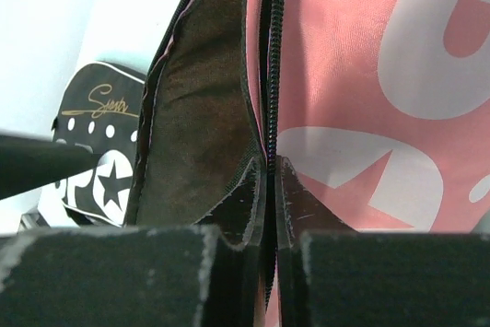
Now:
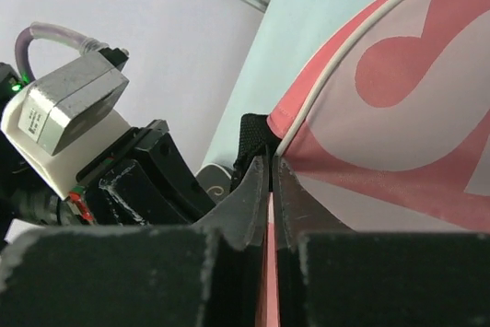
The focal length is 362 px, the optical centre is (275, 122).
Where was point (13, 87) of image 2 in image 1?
out of view
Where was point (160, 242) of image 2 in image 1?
on the gripper
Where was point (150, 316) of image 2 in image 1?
on the gripper
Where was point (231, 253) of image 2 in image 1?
on the gripper
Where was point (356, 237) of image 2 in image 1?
on the gripper
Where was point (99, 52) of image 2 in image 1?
out of view
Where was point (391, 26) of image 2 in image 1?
out of view
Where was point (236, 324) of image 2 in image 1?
on the gripper
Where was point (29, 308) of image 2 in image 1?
on the gripper
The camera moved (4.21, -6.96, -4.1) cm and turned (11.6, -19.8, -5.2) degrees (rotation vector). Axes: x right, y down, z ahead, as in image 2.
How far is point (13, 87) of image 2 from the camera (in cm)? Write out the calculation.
Match in image 1: out of view, so can't triangulate
Depth by eye ~ 21.3 cm
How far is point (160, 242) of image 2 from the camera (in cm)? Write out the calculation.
Match in image 1: it moves with the camera, so can't triangulate
Depth by eye ~ 3.4 cm
